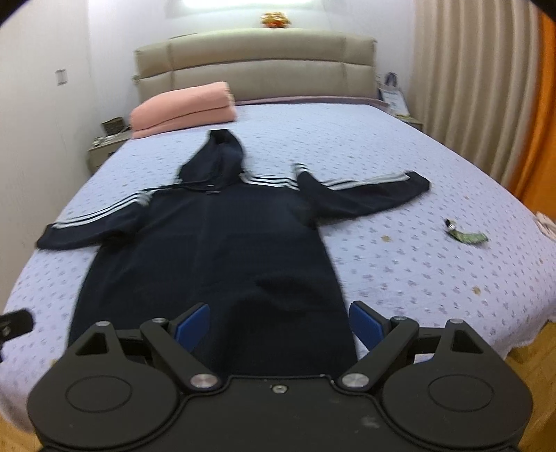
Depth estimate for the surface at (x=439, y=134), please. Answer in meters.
1.699 meters
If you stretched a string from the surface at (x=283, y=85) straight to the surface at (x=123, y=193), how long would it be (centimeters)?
150.9 centimeters
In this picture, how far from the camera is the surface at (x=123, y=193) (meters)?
0.696 meters
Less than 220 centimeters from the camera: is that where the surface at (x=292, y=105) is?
yes
